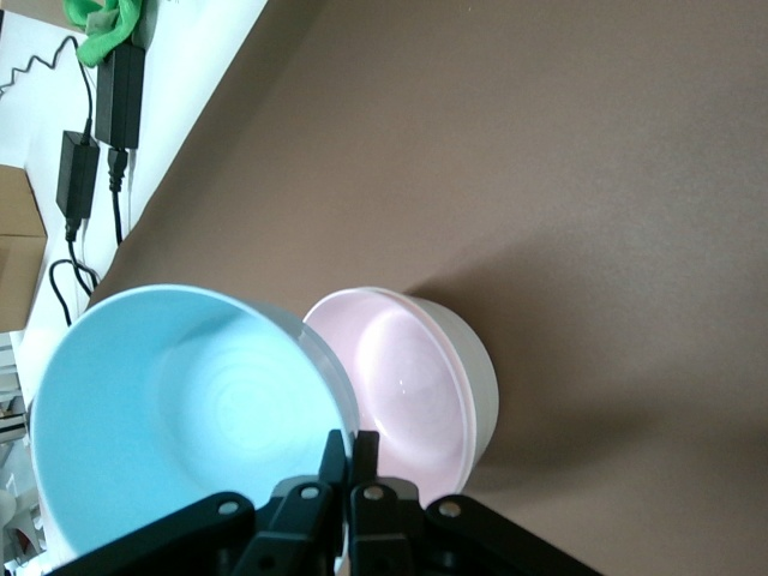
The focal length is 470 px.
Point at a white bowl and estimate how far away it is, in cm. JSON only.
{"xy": [479, 361], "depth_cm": 23.0}
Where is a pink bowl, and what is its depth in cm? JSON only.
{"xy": [414, 384], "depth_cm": 27.7}
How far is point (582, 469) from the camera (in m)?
0.23
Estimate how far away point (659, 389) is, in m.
0.20
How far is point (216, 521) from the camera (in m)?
0.10
